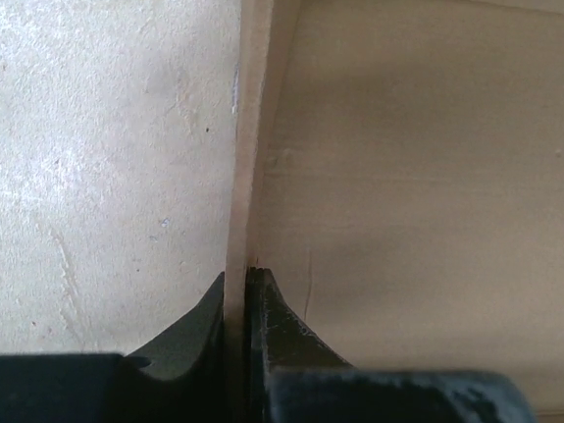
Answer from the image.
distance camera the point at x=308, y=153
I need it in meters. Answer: It's 0.171 m away.
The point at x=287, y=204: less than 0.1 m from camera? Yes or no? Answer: no
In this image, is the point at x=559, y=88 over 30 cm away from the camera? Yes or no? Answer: no
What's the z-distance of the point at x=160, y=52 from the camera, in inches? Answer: 6.4 in.
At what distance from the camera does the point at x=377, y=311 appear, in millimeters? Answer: The camera is 189 mm from the point at x=377, y=311.
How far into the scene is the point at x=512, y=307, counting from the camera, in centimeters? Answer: 20.2 cm from the camera.
